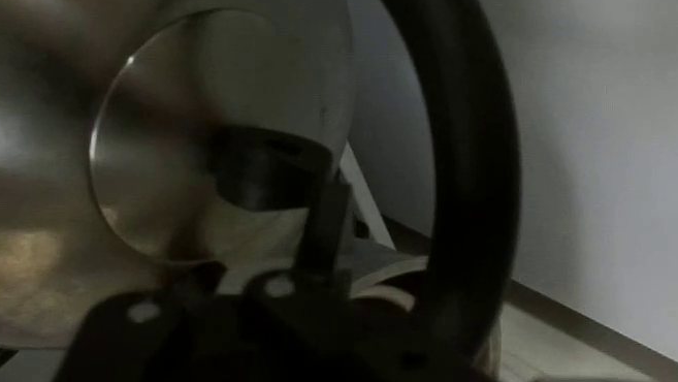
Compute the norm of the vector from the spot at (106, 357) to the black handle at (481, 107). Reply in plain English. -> Straight-line distance, the spot at (106, 357) to the black handle at (481, 107): 0.079 m.
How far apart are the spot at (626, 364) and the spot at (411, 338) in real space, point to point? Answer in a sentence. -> The vector from the spot at (626, 364) to the spot at (411, 338) has a length of 0.573 m.
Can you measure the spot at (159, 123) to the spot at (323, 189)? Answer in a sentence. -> In the real scene, the spot at (159, 123) and the spot at (323, 189) are separated by 0.071 m, point to point.
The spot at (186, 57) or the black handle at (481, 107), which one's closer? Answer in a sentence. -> When the black handle at (481, 107) and the spot at (186, 57) are compared by distance to the camera, the closer is the black handle at (481, 107).
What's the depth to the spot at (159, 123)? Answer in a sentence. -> In this image, the depth of the spot at (159, 123) is roughly 0.205 m.
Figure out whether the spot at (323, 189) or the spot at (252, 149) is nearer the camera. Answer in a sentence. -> Between the spot at (252, 149) and the spot at (323, 189), the one that comes first in depth is the spot at (323, 189).
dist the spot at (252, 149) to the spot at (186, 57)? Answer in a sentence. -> Going straight from the spot at (252, 149) to the spot at (186, 57) covers 0.031 m.
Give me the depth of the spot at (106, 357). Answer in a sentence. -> The spot at (106, 357) sits 0.102 m from the camera.
